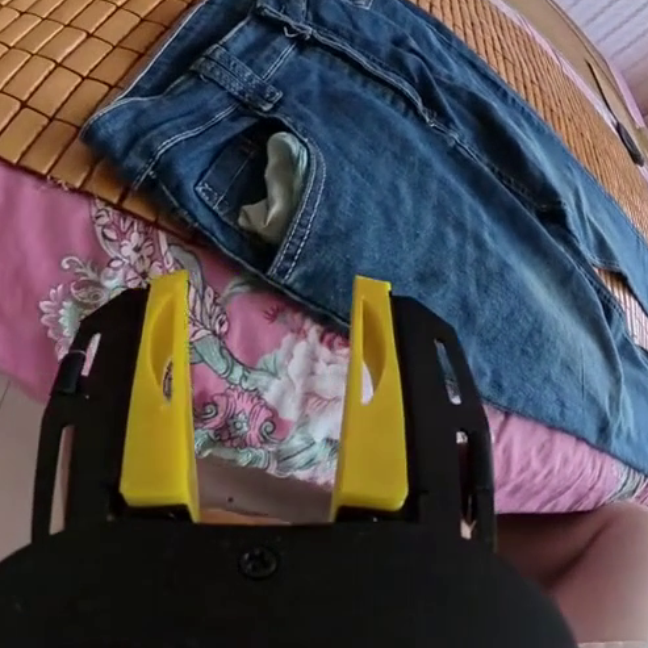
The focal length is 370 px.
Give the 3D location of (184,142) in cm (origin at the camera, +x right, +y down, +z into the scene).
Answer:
(-8.4, -11.0, 19.8)

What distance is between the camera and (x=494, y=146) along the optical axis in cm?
35.5

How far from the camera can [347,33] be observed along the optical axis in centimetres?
27.8

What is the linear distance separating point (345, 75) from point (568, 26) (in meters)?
1.71

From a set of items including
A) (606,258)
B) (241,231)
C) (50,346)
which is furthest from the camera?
(606,258)

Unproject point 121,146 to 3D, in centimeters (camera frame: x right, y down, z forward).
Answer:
(-11.9, -10.3, 18.0)

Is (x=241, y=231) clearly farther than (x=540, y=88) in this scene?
No

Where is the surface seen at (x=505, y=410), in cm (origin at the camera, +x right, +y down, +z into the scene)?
(16.5, 8.1, 31.8)

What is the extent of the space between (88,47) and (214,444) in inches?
11.80

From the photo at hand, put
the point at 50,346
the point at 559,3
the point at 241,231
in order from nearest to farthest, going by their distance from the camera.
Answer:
the point at 50,346 → the point at 241,231 → the point at 559,3

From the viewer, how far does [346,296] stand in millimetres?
242

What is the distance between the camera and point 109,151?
17.9cm

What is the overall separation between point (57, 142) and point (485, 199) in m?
0.37

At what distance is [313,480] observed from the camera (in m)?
0.25

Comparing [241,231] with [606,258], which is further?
[606,258]

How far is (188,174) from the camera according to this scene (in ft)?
0.65

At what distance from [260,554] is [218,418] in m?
0.17

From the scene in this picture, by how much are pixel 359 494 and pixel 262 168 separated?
21.4 centimetres

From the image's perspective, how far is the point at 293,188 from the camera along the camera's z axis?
22.6 centimetres

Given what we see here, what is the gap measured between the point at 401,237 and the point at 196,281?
148 mm

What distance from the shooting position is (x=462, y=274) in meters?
0.29

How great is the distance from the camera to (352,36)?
0.920ft

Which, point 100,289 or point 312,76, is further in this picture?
point 312,76
